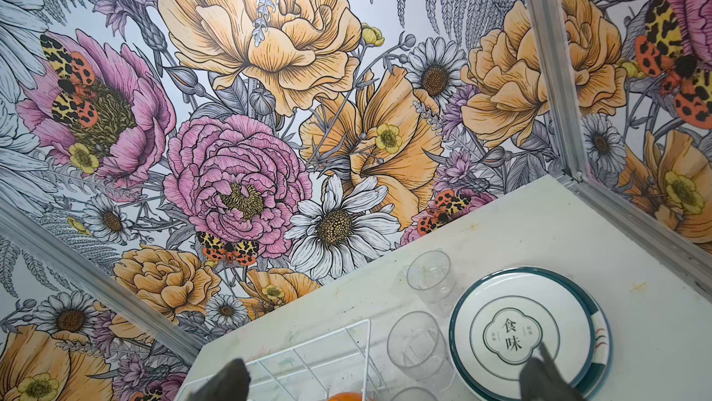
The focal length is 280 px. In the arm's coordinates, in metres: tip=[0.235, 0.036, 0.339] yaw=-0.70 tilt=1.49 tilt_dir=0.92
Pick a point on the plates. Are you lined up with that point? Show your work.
Plates: at (517, 329)
Going straight down, the gripper lands: below the picture
Offset right in the picture ≈ 0.053 m
Offset up in the picture ≈ 0.196 m
Picture right, in the arm's axes = (cos(yaw), sin(yaw)) = (cos(-0.70), sin(-0.70)) = (0.765, -0.644)
Picture up, in the arm's axes = (-sin(yaw), cos(yaw)) = (0.644, 0.765)
Move = offset right · picture right + offset up · picture up = 0.053 · (0.765, -0.644) + 0.196 · (0.644, 0.765) = (0.167, 0.116) m
Goal = tip + move = (0.235, 0.036) + (0.167, 0.116) = (0.402, 0.152) m
Length of the move = √(0.167² + 0.116²) = 0.203 m
Lined up (within 0.02 m)? 0.203 ≥ 0.02, so no
